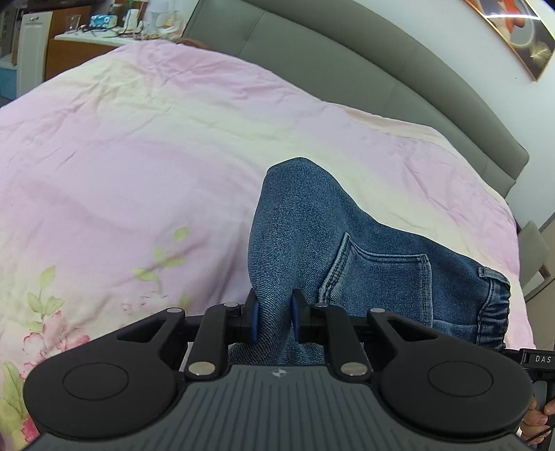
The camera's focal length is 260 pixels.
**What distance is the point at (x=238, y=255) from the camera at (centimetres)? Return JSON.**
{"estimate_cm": 24.9}

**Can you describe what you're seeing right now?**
A black gripper is at a folded piece of dark blue denim above a bed with a pale pink and cream floral cover, with a grey headboard-like edge behind it.

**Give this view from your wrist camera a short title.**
Gripping jeans over a bed

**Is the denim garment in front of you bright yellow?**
No, it's dark blue.

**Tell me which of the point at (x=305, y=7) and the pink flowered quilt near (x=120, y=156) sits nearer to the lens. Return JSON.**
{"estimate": "pink flowered quilt near (x=120, y=156)"}

